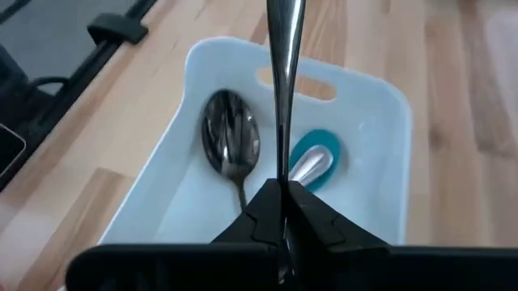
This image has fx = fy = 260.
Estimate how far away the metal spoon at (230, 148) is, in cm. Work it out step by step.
True size ≈ 4.2 cm
Edge pixels: (205, 153), (260, 143)
Size in pixels = √((260 − 205)² + (153 − 143)²) = 56 px
Distance = focal length × true size / size in pixels = 260 × 4.2 / 56 = 19.5 cm
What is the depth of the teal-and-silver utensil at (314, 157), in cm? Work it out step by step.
True size ≈ 3.7 cm
Edge pixels: (293, 146), (334, 169)
Size in pixels = √((334 − 293)² + (169 − 146)²) = 47 px
Distance = focal length × true size / size in pixels = 260 × 3.7 / 47 = 20.5 cm
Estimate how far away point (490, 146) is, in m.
0.241
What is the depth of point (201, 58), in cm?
17.4
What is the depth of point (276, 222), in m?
0.068
